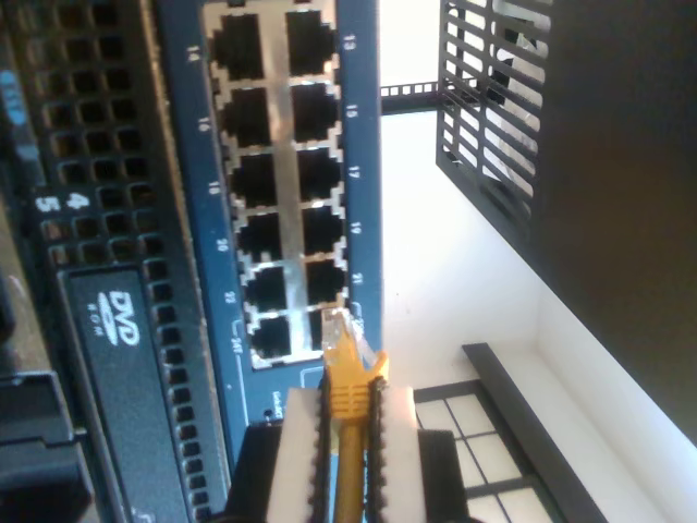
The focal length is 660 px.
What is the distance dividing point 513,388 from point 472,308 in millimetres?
418

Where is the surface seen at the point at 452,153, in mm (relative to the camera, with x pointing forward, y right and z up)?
(599, 87, 96)

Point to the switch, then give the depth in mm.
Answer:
(272,174), 149 mm

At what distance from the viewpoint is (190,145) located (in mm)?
138

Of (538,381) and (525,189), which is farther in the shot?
(538,381)

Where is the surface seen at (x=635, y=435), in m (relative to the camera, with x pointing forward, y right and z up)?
(2.687, 1.121, -0.708)

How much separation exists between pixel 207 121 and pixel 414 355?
3183 mm

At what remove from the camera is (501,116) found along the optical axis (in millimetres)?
471

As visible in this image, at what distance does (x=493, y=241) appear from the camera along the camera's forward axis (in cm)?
302.4

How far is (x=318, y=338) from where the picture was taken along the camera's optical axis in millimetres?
173

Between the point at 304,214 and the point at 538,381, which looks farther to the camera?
the point at 538,381

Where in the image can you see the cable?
(351, 385)

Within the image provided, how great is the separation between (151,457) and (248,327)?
0.039 m

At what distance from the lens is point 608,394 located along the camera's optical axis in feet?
9.368

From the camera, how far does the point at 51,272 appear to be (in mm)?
134

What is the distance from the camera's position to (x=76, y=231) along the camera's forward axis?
0.132 m

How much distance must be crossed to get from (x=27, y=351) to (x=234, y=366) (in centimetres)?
5.0

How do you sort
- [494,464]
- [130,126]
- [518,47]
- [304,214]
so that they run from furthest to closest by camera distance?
[494,464]
[518,47]
[304,214]
[130,126]

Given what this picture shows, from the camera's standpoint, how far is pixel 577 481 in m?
2.743
